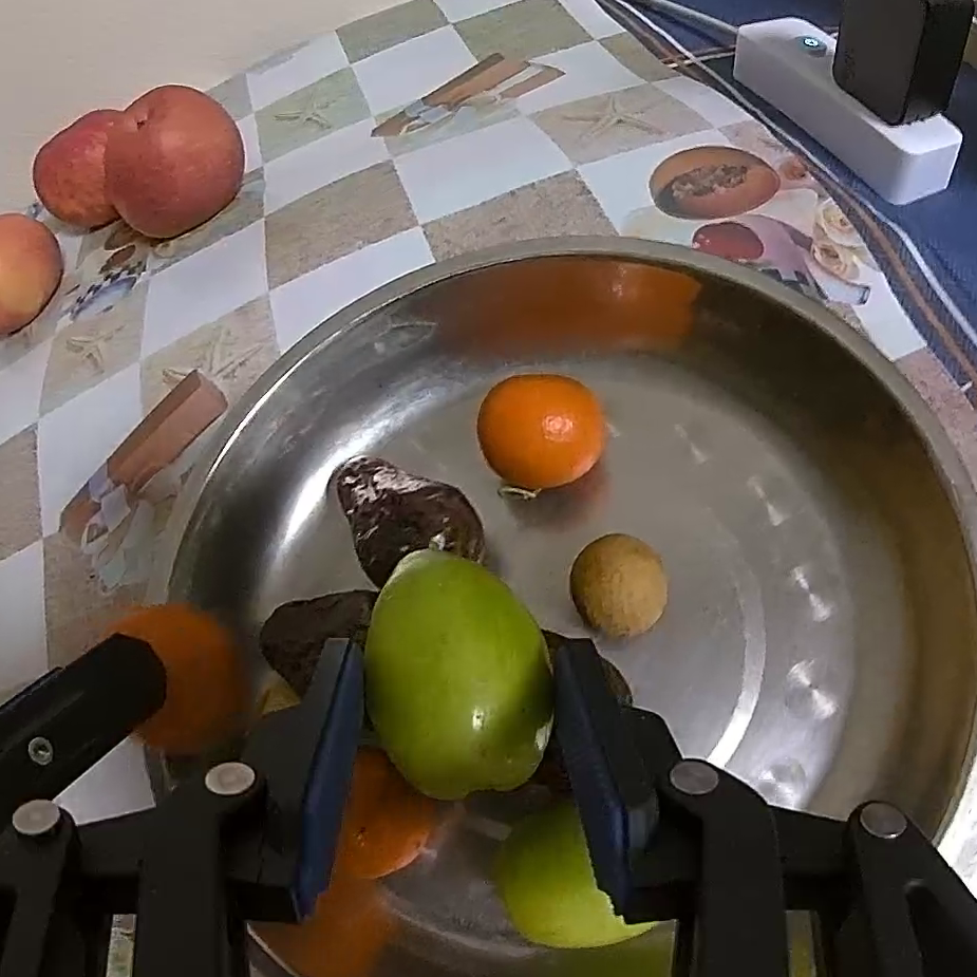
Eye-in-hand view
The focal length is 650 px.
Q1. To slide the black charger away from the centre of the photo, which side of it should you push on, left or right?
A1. Left.

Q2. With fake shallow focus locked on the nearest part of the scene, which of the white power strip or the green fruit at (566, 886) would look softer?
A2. The white power strip.

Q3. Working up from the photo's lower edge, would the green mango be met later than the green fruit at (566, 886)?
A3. Yes.

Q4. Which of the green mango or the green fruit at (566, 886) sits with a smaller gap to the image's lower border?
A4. The green fruit.

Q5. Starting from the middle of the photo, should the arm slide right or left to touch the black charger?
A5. Right.

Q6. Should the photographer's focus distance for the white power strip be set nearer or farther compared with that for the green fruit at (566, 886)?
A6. Farther.

